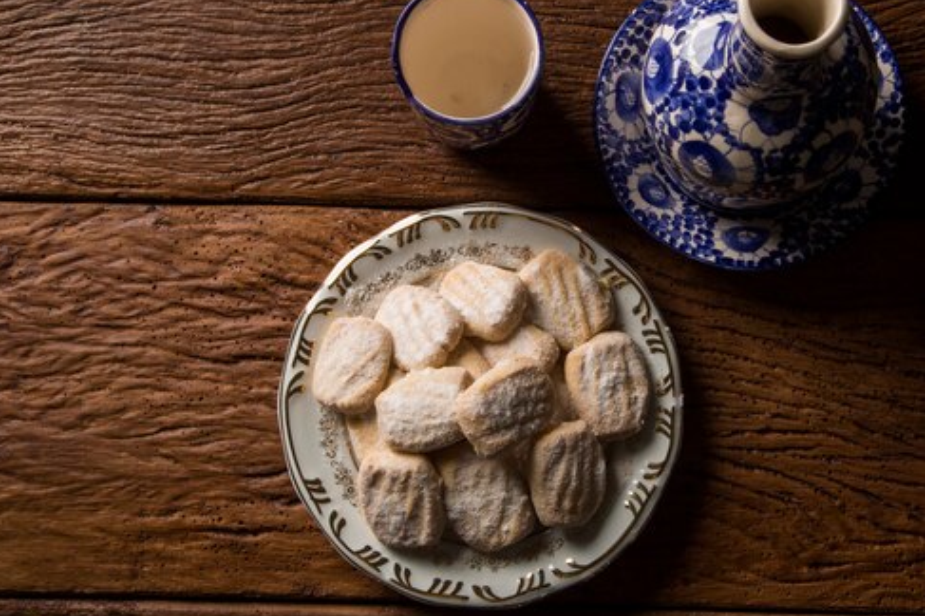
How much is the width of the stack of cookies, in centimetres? Around 13.5 cm across.
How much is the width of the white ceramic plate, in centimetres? Around 18.7 cm across.
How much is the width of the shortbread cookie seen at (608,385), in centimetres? Around 3.6 cm across.
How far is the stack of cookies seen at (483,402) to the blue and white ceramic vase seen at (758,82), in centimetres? approx 18.5 cm
